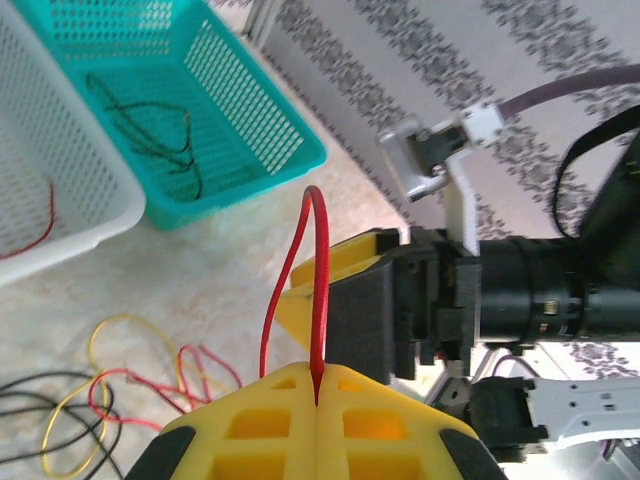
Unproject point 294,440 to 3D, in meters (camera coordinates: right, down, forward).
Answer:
(-0.003, 0.031, 0.061)

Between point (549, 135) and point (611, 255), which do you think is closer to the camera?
point (611, 255)

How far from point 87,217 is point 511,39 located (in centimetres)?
61.3

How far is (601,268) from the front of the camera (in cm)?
17.7

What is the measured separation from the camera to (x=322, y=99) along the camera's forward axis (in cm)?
81.7

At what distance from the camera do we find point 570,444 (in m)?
0.390

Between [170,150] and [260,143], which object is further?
[260,143]

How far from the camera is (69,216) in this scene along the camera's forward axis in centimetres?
42.6

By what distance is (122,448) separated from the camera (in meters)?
0.352

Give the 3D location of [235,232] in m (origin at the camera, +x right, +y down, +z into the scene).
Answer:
(-0.105, -0.015, 0.534)

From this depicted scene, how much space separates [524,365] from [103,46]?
0.831 meters

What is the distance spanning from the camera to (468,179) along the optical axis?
0.689m

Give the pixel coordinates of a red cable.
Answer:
(318, 291)

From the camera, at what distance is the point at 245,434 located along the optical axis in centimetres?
7.2

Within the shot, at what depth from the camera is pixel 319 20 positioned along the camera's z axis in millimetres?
748

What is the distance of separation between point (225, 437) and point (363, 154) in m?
0.782

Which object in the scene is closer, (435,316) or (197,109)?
(435,316)

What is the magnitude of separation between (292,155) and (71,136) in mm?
277
